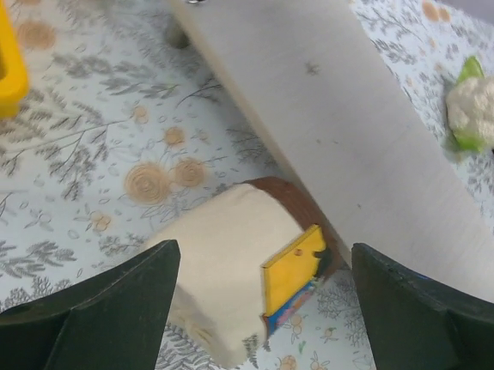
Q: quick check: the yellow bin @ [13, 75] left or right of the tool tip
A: Left.
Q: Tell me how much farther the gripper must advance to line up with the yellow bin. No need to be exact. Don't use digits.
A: Thirteen centimetres.
